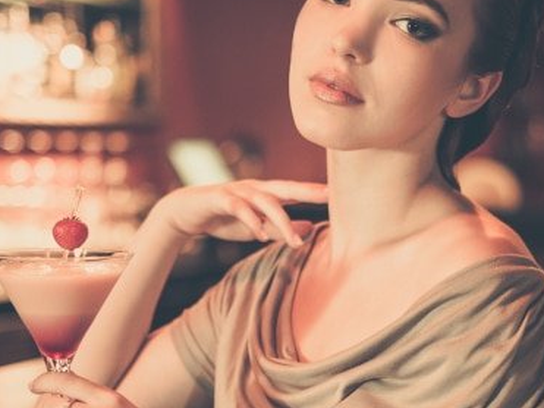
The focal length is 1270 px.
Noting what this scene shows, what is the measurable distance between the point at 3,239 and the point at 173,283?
26.7 inches

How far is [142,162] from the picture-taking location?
656 cm

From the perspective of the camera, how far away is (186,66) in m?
7.04

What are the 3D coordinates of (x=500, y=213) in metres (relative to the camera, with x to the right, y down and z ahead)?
(1.17, 0.05, 6.47)

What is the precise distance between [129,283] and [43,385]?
57cm

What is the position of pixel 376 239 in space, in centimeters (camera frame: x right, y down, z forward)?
(13, 5, 164)

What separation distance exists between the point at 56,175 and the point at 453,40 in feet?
14.9

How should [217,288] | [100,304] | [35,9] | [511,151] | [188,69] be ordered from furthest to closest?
1. [511,151]
2. [188,69]
3. [35,9]
4. [217,288]
5. [100,304]

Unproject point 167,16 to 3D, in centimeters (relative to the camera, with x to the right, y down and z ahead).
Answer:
(-55, -99, 683)

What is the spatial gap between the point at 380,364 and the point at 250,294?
33 centimetres

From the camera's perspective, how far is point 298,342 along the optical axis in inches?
64.5

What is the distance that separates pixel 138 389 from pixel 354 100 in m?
0.58

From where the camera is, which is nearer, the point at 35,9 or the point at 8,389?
the point at 8,389

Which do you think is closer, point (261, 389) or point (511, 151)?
point (261, 389)

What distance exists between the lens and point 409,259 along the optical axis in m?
1.57

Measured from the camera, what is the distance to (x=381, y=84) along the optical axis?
1.50 m

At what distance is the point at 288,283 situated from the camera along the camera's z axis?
1726mm

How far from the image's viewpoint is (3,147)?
220 inches

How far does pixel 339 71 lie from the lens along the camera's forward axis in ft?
4.89

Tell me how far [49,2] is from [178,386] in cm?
407

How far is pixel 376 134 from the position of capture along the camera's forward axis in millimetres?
1521

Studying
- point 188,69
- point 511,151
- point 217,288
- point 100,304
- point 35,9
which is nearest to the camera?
point 100,304

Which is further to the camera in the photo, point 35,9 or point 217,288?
point 35,9
